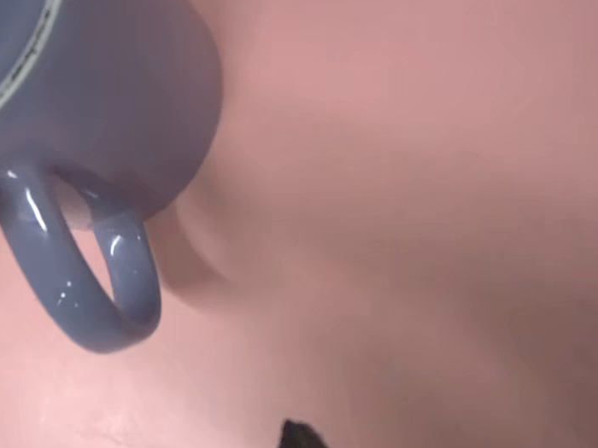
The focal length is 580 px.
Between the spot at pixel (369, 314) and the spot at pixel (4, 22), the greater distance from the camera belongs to the spot at pixel (369, 314).
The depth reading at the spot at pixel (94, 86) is 11.5 cm.
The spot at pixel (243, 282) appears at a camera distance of 17.7 cm.
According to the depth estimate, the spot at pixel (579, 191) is 16.8 cm from the camera.
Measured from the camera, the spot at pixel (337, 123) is 17.7 cm away.
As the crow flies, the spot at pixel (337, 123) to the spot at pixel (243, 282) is 5.2 cm.
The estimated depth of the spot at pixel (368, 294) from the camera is 17.2 cm.
